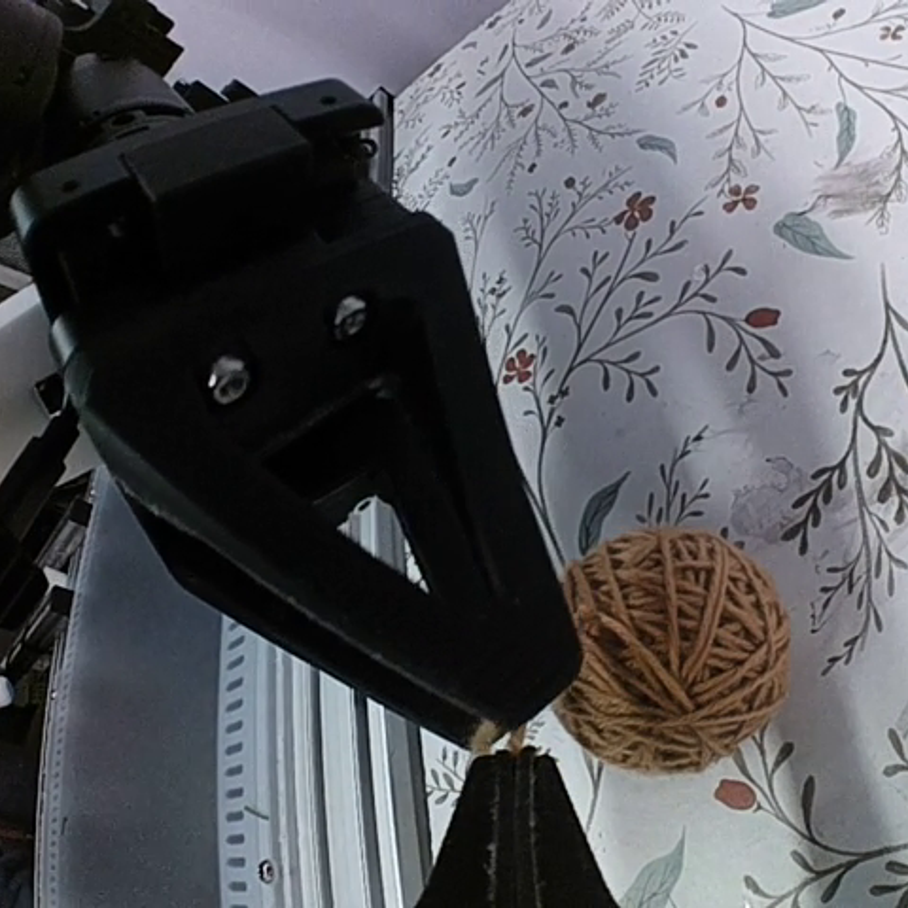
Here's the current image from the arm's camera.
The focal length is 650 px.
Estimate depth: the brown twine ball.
10.9 cm
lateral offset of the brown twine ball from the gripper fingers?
2.9 cm right
